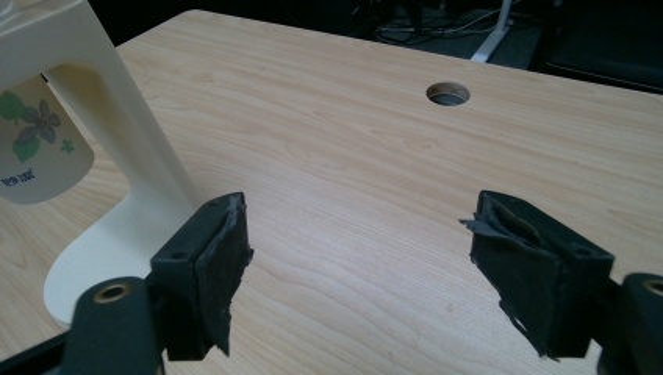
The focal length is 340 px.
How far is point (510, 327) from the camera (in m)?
0.221
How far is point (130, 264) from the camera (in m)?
0.268
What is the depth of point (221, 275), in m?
0.079
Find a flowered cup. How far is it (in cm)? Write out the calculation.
Pixel: (39, 147)
Opposite edges: (46, 85), (46, 199)
Apparent size = 199 - 85 = 114 px
Actual size ≈ 6.5 cm
Depth = focal length · actual size / apparent size = 340 · 6.5 / 114 = 19.4 cm
